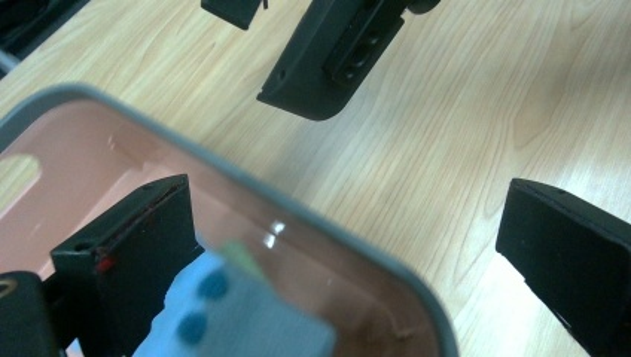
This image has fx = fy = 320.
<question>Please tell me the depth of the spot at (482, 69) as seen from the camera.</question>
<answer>26.2 cm</answer>
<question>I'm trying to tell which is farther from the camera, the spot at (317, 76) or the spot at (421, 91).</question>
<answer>The spot at (421, 91)</answer>
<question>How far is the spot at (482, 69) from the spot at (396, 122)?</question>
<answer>8.7 cm</answer>
